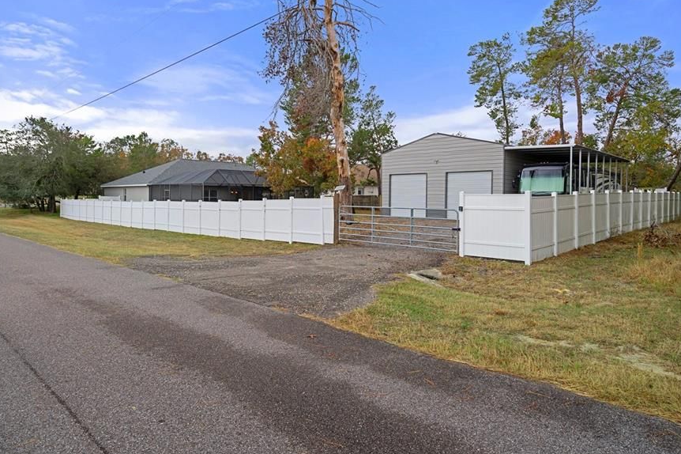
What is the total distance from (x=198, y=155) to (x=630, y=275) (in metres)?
78.1

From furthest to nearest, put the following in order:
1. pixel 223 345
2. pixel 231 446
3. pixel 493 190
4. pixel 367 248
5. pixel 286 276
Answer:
1. pixel 493 190
2. pixel 367 248
3. pixel 286 276
4. pixel 223 345
5. pixel 231 446

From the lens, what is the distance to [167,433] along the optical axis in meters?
2.79

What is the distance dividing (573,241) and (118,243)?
1440cm

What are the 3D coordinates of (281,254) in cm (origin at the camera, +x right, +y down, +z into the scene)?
(-160, 73, 1244)

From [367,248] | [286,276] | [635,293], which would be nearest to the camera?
[635,293]

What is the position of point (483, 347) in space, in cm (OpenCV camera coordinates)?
(135, 114, 438)

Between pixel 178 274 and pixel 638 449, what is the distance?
774cm

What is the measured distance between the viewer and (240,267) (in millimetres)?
9753

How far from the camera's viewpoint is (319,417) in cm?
300

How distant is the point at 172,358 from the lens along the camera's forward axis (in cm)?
408

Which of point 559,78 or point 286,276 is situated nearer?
point 286,276

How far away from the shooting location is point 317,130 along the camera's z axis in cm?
2668

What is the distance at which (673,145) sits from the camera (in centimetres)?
3003

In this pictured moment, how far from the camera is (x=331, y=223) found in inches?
548

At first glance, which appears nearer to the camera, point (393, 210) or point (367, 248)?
point (367, 248)

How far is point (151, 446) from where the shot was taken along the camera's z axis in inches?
105

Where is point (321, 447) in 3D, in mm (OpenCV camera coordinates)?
(-107, 1254, 2658)

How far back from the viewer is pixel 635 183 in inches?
1420

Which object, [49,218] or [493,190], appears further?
[49,218]

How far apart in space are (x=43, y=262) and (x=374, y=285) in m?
7.77

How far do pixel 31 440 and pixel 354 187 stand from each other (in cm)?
3361

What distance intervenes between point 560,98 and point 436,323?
3047 centimetres
